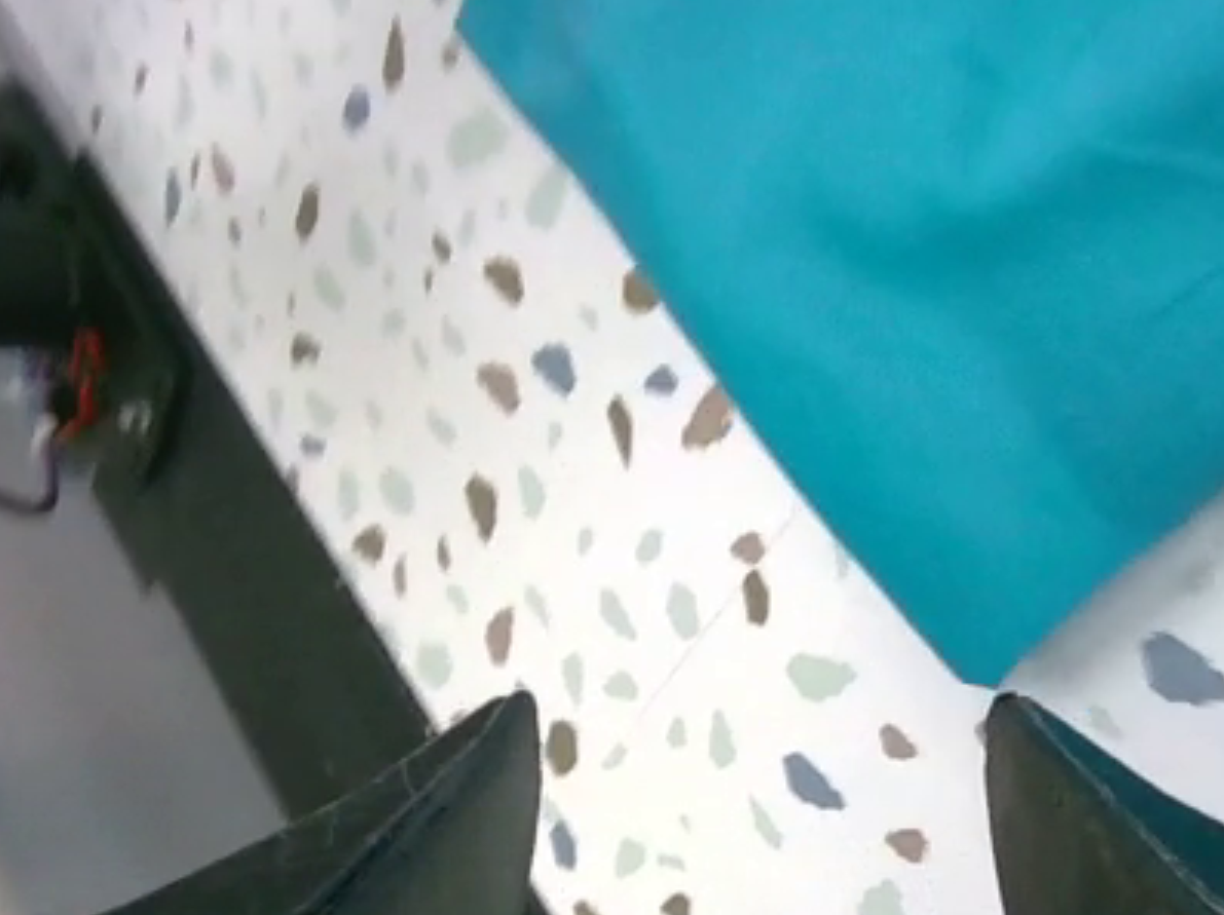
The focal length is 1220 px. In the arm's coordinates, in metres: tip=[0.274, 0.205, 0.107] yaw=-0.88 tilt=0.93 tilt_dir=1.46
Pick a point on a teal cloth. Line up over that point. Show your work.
Teal cloth: pixel (1031, 152)
Spot straight below the gripper: (1119, 580)
Offset right in the picture ≈ -0.018 m
Offset up in the picture ≈ 0.072 m
Picture right, in the arm's axes = (cos(yaw), sin(yaw)) = (cos(-0.88), sin(-0.88)) = (0.637, -0.771)
Picture up, in the arm's axes = (-sin(yaw), cos(yaw)) = (0.771, 0.637)
Move = offset right * picture right + offset up * picture up = -0.018 * (0.637, -0.771) + 0.072 * (0.771, 0.637) = (0.044, 0.060) m
Goal = tip + move = (0.274, 0.205) + (0.044, 0.060) = (0.318, 0.265) m
Distance to move = sqrt(0.044^2 + 0.060^2) = 0.074 m
Already lined up (within 0.02 m)? 0.074 >= 0.02, so no
